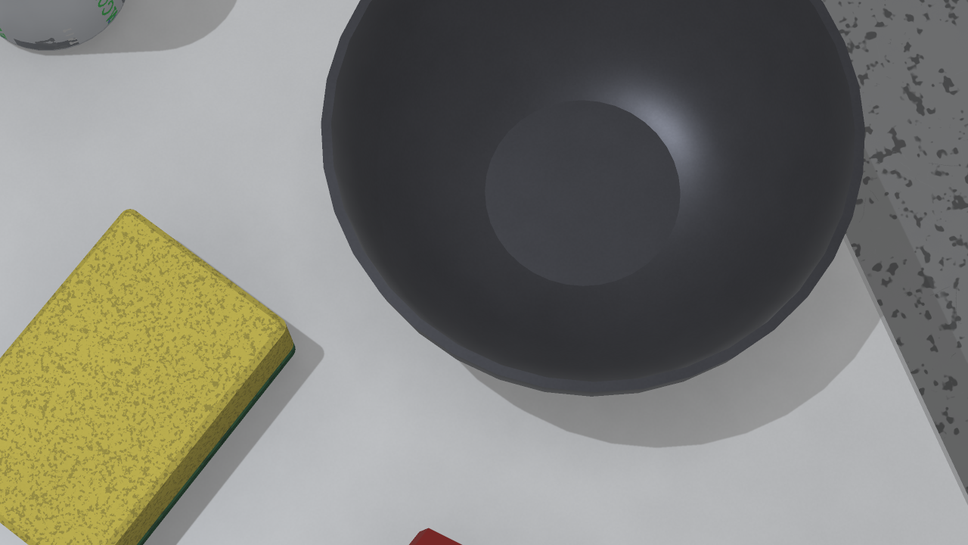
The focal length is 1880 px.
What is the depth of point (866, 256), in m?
1.369
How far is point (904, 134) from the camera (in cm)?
139.5
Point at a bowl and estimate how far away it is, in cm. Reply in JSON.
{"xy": [593, 177], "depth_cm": 61.3}
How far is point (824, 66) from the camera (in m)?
0.571
